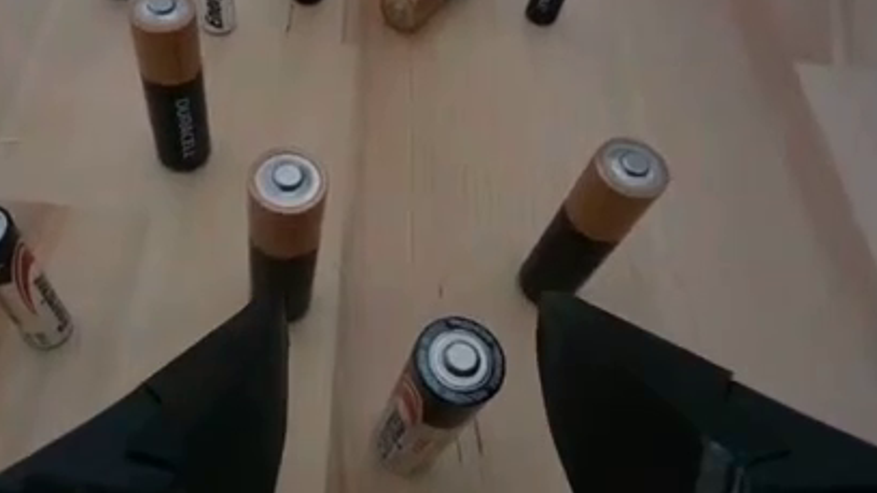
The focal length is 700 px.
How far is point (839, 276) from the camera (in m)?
0.180
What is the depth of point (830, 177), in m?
0.198
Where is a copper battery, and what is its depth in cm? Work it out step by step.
Position in the image: (623, 179)
Edge pixels: (564, 201), (615, 244)
Size in pixels = √((615 - 564)² + (244 - 201)²) = 67 px
True size ≈ 1.3 cm
Distance from the camera = focal length × true size / size in pixels = 700 × 1.3 / 67 = 13.6 cm
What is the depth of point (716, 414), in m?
0.066
